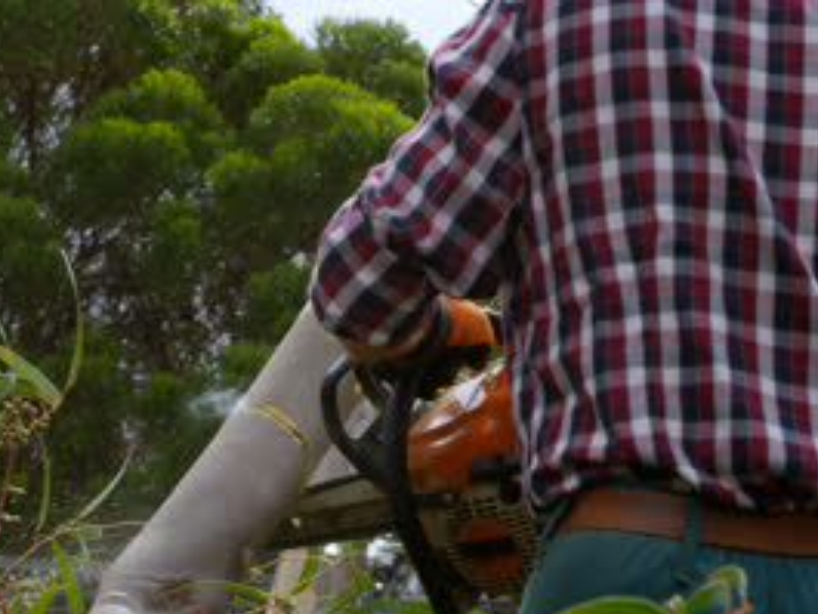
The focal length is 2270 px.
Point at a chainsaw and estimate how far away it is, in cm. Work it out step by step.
Pixel: (427, 485)
Edge pixels: (322, 384), (526, 578)
Span in the image = √((526 − 322)² + (578 − 384)²) = 282 px
Actual span ≈ 27.6 cm
Depth = focal length × actual span / span in the image = 2270 × 27.6 / 282 = 222.2 cm
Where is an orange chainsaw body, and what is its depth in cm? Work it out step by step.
Pixel: (449, 473)
Edge pixels: (458, 384), (495, 593)
Span in the image = √((495 − 458)² + (593 − 384)²) = 212 px
Actual span ≈ 20.8 cm
Depth = focal length × actual span / span in the image = 2270 × 20.8 / 212 = 222.7 cm
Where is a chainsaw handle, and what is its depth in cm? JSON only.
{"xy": [393, 479], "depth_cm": 221.5}
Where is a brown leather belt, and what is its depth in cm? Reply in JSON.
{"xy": [739, 526], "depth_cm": 192.3}
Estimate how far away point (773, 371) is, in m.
1.933
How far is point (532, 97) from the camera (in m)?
1.977
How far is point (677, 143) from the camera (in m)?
1.946
